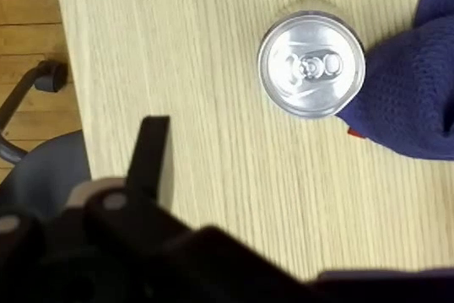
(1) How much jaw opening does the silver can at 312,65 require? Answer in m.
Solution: About 0.056 meters.
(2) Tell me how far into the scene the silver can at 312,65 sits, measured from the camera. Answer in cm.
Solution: The depth is 32.7 centimeters.
